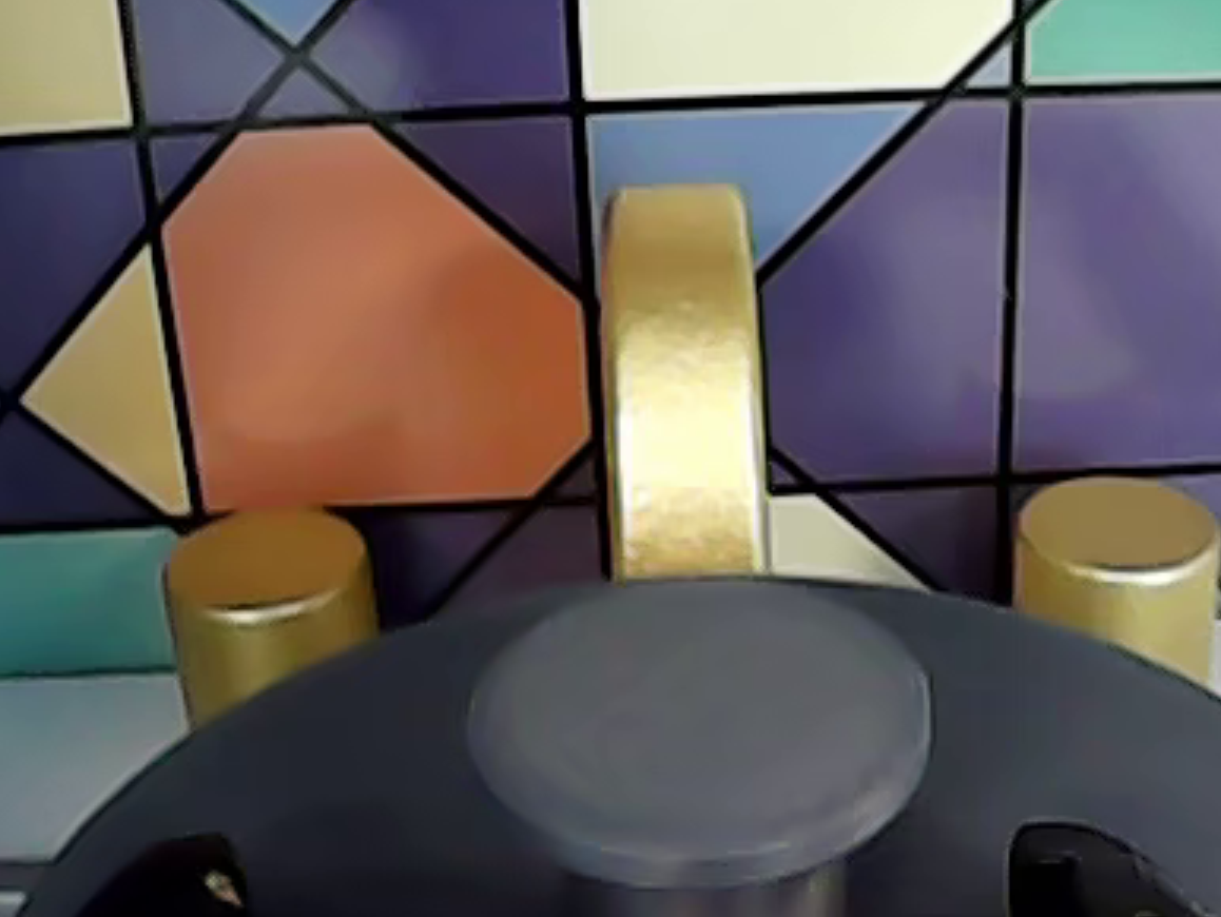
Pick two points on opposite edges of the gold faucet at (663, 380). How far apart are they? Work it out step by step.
True size ~ 1.7 cm
Edge pixels: (603, 384), (761, 375)
Size in pixels = sqrt((761 - 603)**2 + (384 - 375)**2) = 158 px
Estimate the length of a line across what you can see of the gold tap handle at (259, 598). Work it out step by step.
True size ~ 2.9 cm
Edge pixels: (175, 641), (365, 546)
Size in pixels = sqrt((365 - 175)**2 + (641 - 546)**2) = 212 px
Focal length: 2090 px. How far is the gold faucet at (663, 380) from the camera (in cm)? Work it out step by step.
Depth = focal length * true size / size in pixels = 2090 * 1.7 / 158 = 22.5 cm
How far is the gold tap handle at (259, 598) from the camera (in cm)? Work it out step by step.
Depth = focal length * true size / size in pixels = 2090 * 2.9 / 212 = 28.6 cm
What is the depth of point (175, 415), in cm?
29.4
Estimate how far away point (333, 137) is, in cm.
27.6
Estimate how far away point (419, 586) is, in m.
0.310
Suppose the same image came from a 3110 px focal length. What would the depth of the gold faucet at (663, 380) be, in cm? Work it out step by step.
Depth = focal length * true size / size in pixels = 3110 * 1.7 / 158 = 33.5 cm
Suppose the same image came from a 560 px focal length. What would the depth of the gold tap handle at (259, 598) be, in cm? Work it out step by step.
Depth = focal length * true size / size in pixels = 560 * 2.9 / 212 = 7.7 cm
